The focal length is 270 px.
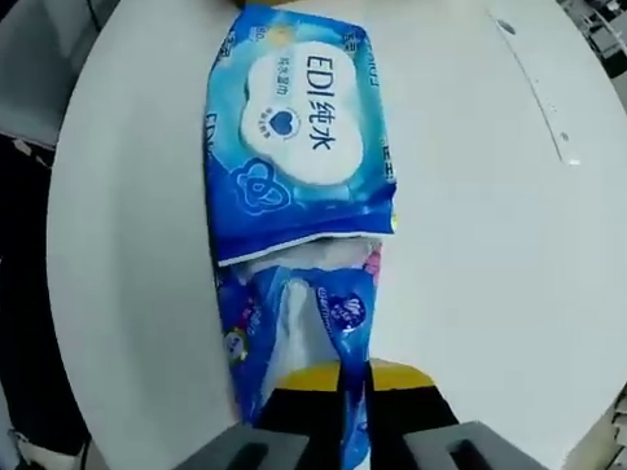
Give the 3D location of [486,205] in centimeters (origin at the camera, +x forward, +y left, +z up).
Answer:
(20.2, -14.8, 2.7)

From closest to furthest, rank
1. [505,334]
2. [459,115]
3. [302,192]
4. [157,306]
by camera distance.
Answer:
[302,192], [157,306], [505,334], [459,115]

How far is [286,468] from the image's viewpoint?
0.046 m

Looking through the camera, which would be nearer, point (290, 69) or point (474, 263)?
point (290, 69)

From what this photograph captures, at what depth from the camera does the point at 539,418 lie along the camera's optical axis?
17.7cm

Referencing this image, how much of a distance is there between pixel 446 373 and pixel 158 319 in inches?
8.69

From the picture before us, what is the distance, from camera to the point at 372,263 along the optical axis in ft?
0.452

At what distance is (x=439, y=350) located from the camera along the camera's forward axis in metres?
0.180

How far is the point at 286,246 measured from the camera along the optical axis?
0.137 meters

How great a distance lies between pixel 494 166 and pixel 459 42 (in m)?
0.173

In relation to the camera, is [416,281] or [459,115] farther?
[459,115]

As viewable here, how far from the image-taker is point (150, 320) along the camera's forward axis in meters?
0.164

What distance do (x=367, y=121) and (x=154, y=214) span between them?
0.160 meters

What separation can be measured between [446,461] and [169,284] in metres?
0.184

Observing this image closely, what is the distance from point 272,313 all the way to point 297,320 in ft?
0.040

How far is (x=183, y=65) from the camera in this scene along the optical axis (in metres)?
0.195

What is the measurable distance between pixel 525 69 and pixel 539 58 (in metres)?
0.090

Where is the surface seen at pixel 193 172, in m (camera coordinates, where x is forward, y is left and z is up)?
(0.182, 0.088, 0.045)

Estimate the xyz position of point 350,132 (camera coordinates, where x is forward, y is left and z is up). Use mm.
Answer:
(155, -21, 62)

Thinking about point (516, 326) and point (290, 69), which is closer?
point (290, 69)

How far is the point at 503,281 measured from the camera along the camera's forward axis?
0.635 feet

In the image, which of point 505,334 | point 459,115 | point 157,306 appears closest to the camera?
point 157,306

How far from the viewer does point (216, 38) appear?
20.2 centimetres
